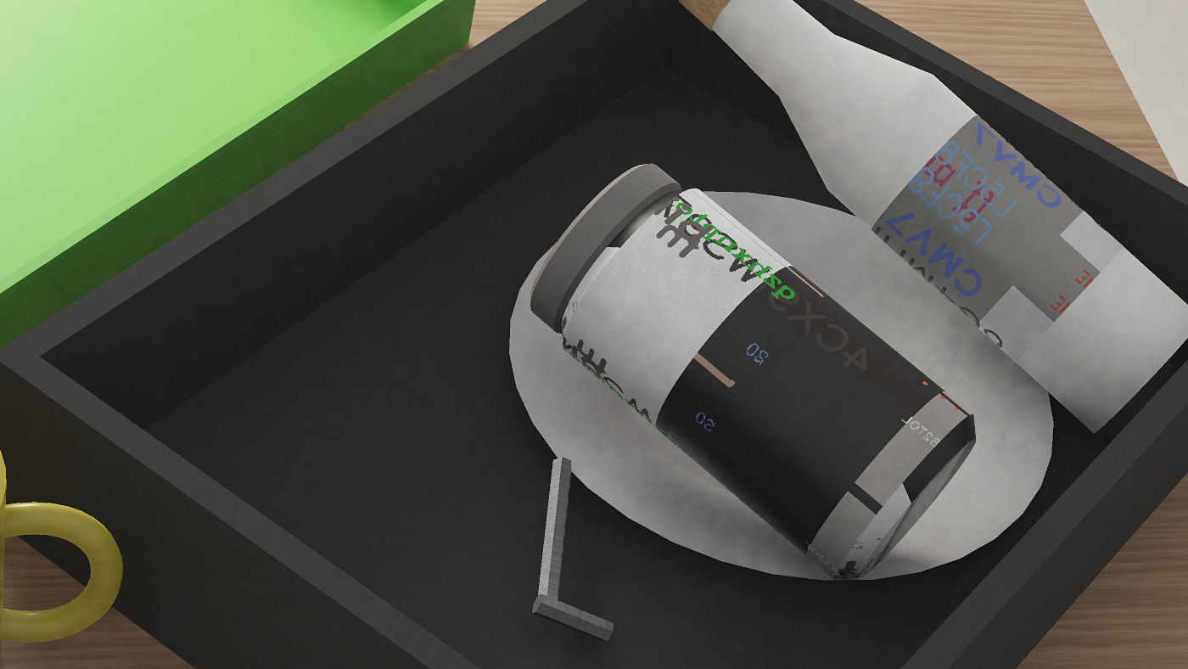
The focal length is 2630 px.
From the camera's point of view, which is nearer: the jar located at (752,370) or pixel (305,109)? Tell me briefly.
=> The jar located at (752,370).
How far does the hex key located at (553,563) lie from the point of view of this shot? (in centimeters) Tell me briefly.
=> About 89.9 cm.
How far are the jar located at (752,370) and the hex key located at (553,563) from each other? (in centimeters) Tell me briefly.
=> About 9.5 cm.
What's the as-the-crow-flies distance from pixel (305,109) to pixel (0,273)? (in centimeters) Tell me briefly.
=> 14.2 cm
Work out how far pixel (1179,370) is from the camera's viewpoint. (in centimeters) Tell me briefly.
=> Around 94.7 cm.
